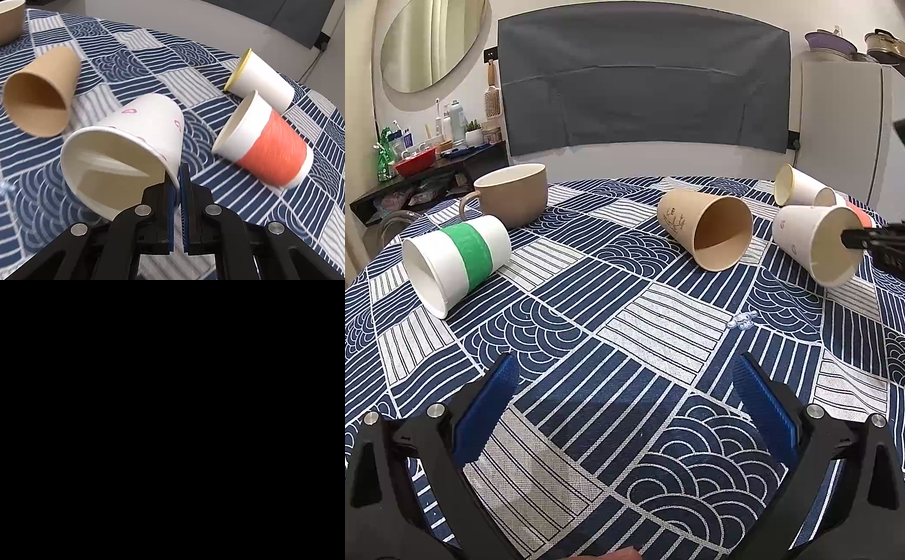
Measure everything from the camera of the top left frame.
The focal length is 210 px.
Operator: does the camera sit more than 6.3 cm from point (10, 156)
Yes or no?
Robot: Yes
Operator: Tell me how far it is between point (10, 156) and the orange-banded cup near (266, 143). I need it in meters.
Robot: About 0.231 m.
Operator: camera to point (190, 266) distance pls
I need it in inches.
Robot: Somewhere near 5.3 in.
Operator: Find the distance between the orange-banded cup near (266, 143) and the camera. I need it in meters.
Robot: That's 0.163 m.
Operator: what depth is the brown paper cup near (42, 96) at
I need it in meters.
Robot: Roughly 0.187 m from the viewpoint.
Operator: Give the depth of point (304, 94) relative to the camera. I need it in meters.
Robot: About 0.370 m.
